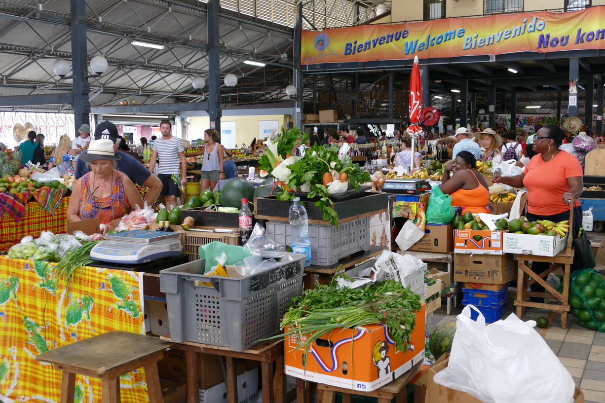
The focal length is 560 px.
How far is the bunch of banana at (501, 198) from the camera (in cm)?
785.9
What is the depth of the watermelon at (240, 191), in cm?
379.9
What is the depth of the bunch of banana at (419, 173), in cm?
778.5
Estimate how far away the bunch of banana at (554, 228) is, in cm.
510.2
